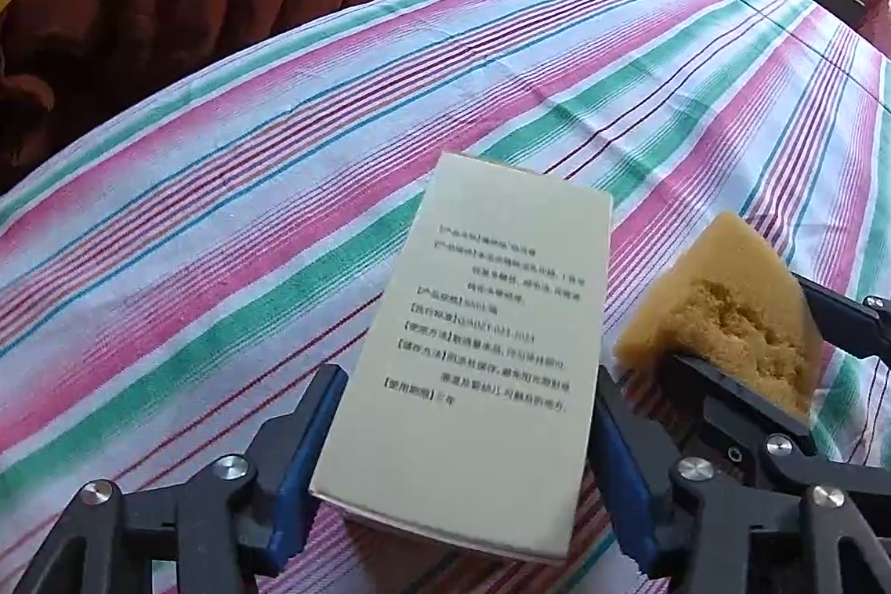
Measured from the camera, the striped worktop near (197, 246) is 16.3 cm away.
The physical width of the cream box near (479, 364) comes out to 4.9 cm.
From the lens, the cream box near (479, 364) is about 9.6 cm away.
